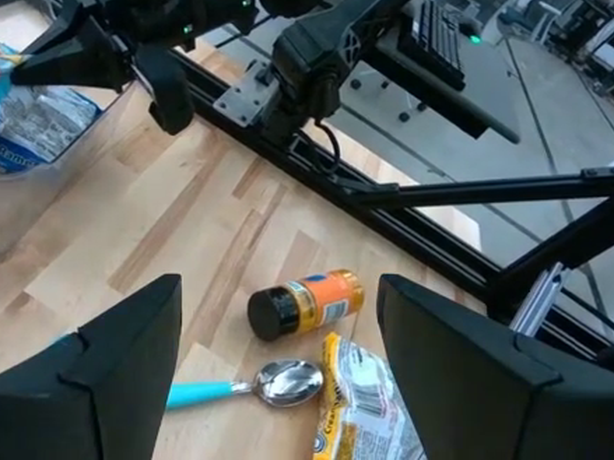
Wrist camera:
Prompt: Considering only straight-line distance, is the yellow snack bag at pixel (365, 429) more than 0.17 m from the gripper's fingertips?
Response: Yes.

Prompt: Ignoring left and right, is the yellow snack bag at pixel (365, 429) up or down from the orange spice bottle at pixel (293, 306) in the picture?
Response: down

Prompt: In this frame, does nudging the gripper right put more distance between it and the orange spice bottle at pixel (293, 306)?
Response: No.

